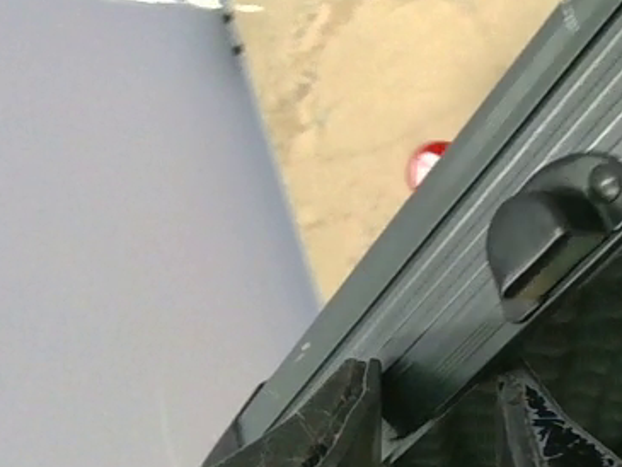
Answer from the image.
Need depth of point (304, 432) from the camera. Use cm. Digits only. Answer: 10.2
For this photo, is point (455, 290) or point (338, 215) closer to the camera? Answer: point (455, 290)
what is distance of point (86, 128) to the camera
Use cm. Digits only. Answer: 59.4
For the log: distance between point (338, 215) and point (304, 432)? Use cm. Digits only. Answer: 43.4
